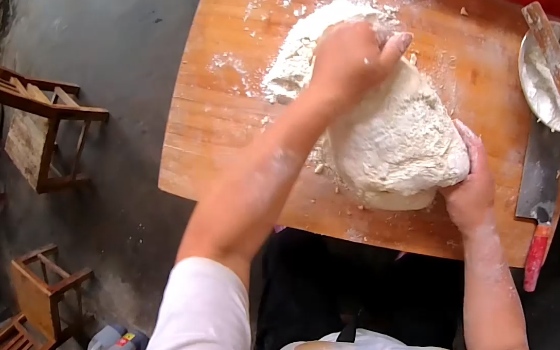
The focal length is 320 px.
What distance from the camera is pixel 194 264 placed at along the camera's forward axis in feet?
0.912

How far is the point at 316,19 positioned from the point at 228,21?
0.137m

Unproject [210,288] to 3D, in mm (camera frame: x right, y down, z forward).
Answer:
(-63, 98, 259)

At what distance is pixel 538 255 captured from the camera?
1.205ft

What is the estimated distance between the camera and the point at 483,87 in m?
0.376

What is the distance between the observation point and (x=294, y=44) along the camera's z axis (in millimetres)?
398

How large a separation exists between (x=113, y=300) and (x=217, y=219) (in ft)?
4.169

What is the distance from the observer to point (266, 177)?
0.299 m

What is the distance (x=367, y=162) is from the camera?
1.149 feet

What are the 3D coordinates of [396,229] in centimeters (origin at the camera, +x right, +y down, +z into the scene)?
(16.5, 8.0, 42.7)

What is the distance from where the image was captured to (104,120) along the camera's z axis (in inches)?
43.18

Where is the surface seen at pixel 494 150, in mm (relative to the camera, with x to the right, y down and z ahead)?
(313, -33, 384)

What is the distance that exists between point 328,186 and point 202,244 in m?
0.211

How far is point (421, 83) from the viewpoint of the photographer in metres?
0.338

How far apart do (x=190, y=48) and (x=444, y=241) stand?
1.614ft

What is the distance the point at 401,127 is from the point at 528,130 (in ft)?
0.810

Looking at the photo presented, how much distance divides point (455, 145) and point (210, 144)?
34.2cm

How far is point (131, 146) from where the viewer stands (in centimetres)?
111.2
